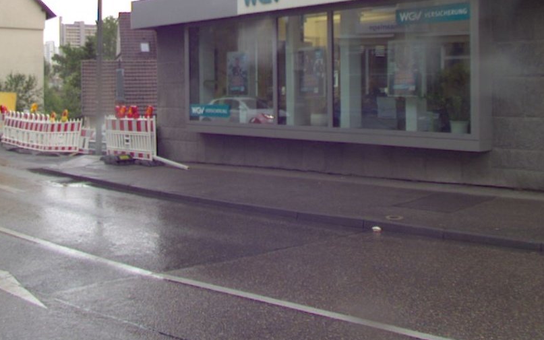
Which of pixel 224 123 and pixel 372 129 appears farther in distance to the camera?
pixel 224 123

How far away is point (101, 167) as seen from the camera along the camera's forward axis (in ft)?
50.1

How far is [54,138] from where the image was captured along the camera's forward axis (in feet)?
65.7

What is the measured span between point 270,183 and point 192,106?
3.36 meters

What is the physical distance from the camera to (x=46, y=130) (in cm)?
2036

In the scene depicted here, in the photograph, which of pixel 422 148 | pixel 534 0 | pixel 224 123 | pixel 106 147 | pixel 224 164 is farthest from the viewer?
pixel 106 147

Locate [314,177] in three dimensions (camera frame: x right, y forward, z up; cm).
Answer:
(73, 1259, -11)

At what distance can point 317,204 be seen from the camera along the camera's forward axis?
10.0 metres

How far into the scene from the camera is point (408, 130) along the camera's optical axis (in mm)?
11170

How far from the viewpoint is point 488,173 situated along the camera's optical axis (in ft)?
34.9

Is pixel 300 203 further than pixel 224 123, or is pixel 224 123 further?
pixel 224 123

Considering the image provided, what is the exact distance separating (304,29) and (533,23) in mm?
4461

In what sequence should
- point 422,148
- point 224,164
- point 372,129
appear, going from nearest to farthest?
point 422,148 → point 372,129 → point 224,164

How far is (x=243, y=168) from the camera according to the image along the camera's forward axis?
555 inches

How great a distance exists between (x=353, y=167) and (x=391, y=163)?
76cm

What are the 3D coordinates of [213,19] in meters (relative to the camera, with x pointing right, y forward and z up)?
(-1.19, 13.64, 3.01)

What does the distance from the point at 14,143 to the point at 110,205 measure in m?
8.28

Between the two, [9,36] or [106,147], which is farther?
[9,36]

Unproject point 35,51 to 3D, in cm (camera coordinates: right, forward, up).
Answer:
(-1575, 4278, 761)

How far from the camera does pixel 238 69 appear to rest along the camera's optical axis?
13.8 metres

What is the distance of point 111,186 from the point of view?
12608 mm

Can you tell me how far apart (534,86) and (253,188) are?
4527 mm

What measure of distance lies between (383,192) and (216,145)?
4833mm
